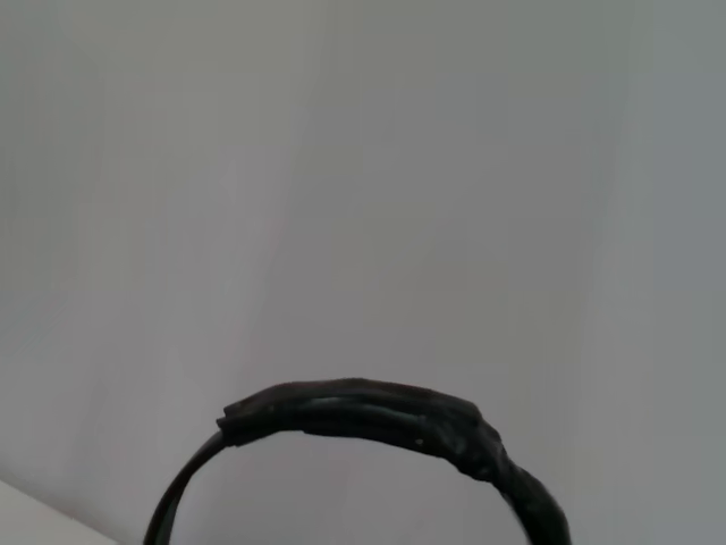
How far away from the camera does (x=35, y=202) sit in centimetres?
71.3

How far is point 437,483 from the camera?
18.23 inches

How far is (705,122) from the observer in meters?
0.382

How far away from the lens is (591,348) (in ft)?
1.362

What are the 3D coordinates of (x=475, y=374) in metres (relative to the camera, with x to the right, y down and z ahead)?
(0.069, 0.066, 0.453)

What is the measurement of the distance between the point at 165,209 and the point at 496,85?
32.2 centimetres

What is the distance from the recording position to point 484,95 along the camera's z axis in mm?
457

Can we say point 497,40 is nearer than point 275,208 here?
Yes

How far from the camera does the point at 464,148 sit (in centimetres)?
46.4

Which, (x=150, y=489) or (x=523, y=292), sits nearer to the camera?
(x=523, y=292)

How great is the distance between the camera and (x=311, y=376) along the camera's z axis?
0.522m

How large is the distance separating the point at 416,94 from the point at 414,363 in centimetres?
18.9

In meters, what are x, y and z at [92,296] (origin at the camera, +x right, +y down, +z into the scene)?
(-0.266, 0.022, 0.661)

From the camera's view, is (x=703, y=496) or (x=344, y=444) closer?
(x=703, y=496)

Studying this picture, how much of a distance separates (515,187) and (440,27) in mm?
127

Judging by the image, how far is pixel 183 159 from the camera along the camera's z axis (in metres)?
0.612

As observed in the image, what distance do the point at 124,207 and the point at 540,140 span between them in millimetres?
400
